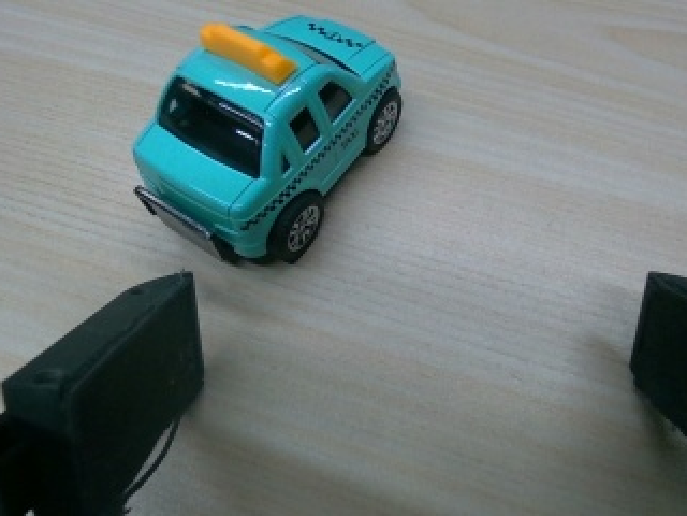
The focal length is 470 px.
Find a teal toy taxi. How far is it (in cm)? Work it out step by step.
Pixel: (280, 106)
Edges: (177, 71), (339, 177)
Size in pixels = sqrt((339 - 177)^2 + (177 - 71)^2) = 194 px
Real size: about 4.0 cm
Distance = focal length * real size / size in pixels = 470 * 4.0 / 194 = 9.7 cm
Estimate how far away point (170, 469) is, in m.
0.090
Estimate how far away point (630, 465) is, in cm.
8.9
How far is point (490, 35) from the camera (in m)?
0.148
